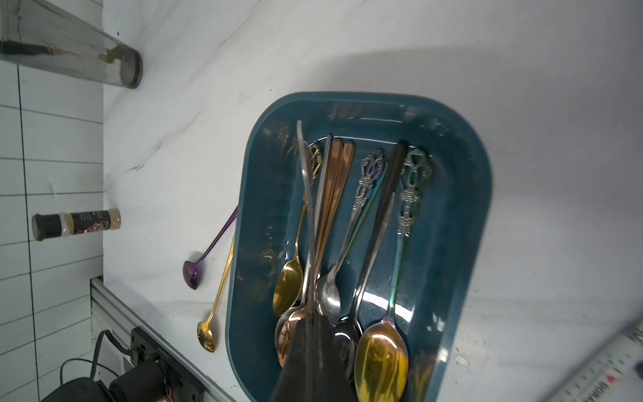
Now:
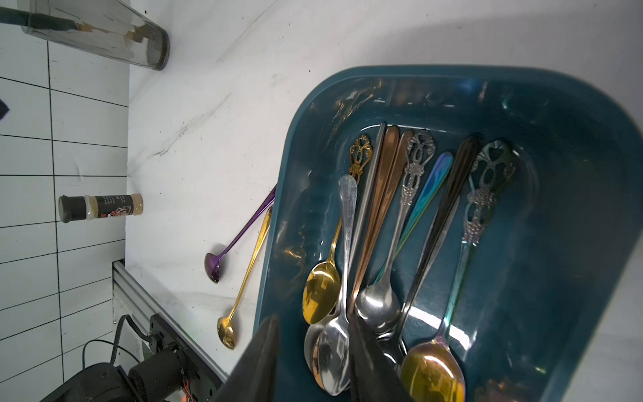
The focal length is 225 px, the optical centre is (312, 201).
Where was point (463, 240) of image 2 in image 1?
[398, 232]
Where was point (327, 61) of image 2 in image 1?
[284, 81]
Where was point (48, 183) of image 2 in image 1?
[20, 202]
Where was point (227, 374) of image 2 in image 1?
[209, 377]
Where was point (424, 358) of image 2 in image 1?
[375, 337]
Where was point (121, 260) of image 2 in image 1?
[99, 277]
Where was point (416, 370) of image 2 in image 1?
[367, 348]
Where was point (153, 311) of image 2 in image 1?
[133, 324]
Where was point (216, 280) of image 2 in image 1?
[195, 287]
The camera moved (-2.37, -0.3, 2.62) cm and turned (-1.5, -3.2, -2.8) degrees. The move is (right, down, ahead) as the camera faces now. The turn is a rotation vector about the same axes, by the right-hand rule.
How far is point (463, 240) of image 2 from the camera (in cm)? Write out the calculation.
Match in image 1: (398, 232)
Lens distortion: small
Without the rotation = (398, 232) rotated by (1.5, 3.2, 2.8) degrees = (411, 231)
Parallax in x = 411 - 463 = -52 px
Pixels from centre = 411 - 312 = 99 px
Depth = (focal length * move right - pixels from centre * move ahead) / parallax = (225 * (-2.37) - 99 * 2.62) / (-52) = (-533.25 - 259.38) / (-52) = -792.63 / (-52) = 15.2 cm
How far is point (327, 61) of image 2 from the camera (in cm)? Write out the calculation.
Match in image 1: (284, 81)
Lens distortion: small, but non-square pixels can throw off triangulation
Estimated depth ~ 20.7 cm
